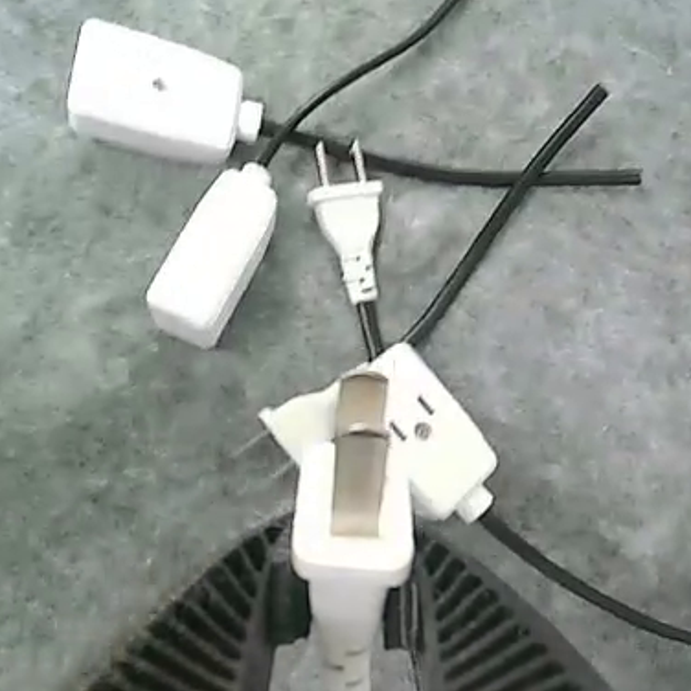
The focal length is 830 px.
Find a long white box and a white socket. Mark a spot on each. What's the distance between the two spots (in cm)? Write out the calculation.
Long white box: pixel (212, 256), depth ≈ 24.0 cm
White socket: pixel (434, 441), depth ≈ 24.4 cm
Offset in the image plane ≈ 8.4 cm
Depth offset = 24.4 - 24.0 = 0.4 cm
Total distance = sqrt(offset in the image plane^2 + depth offset^2) = sqrt(8.4^2 + 0.4^2) = 8.4 cm
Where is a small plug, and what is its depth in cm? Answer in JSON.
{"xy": [348, 215], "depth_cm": 26.9}
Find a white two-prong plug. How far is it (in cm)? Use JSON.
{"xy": [348, 526], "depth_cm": 12.1}
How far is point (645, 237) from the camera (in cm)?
29.8
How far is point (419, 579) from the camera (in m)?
0.12
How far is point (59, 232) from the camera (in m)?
0.26
